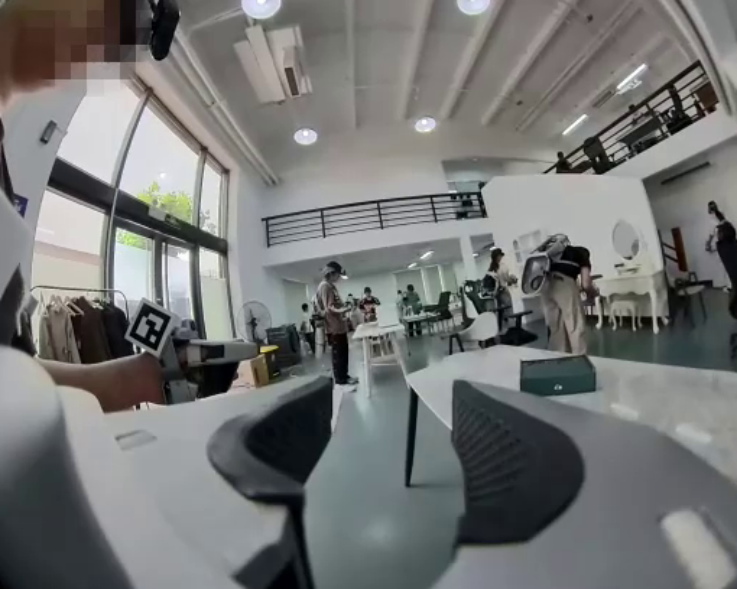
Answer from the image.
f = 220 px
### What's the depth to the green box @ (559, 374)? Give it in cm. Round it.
~56 cm

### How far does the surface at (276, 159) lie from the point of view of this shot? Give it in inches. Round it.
~233 in

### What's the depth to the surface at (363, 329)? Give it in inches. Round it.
~117 in

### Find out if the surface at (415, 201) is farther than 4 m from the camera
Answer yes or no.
yes

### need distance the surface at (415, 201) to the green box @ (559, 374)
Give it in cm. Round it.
~624 cm

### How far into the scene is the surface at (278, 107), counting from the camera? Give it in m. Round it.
~4.50 m

